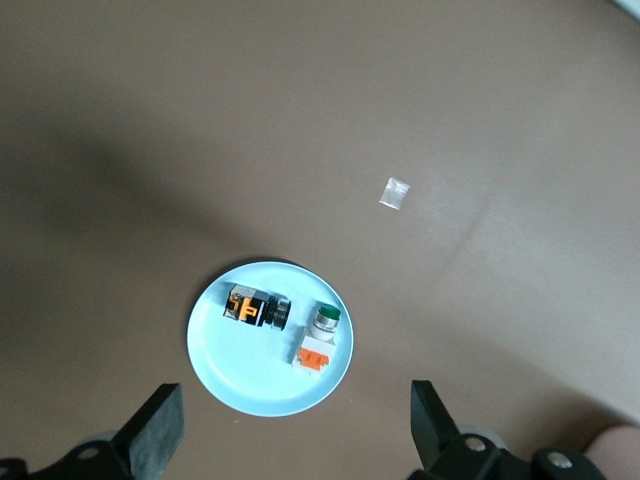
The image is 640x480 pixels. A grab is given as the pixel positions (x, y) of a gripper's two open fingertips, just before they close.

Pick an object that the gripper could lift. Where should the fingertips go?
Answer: [[286, 341], [358, 355]]

